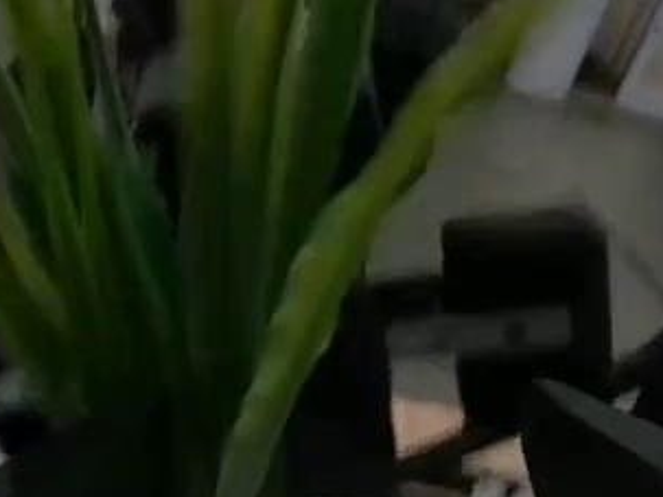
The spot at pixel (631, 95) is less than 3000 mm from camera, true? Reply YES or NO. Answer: NO
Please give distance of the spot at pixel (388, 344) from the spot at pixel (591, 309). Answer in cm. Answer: 5.7 cm
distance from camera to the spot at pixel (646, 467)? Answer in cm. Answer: 7.7 cm
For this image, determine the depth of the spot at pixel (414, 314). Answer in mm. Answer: 203 mm
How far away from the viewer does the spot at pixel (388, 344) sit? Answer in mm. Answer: 197 mm
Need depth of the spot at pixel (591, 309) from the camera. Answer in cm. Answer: 19.8 cm
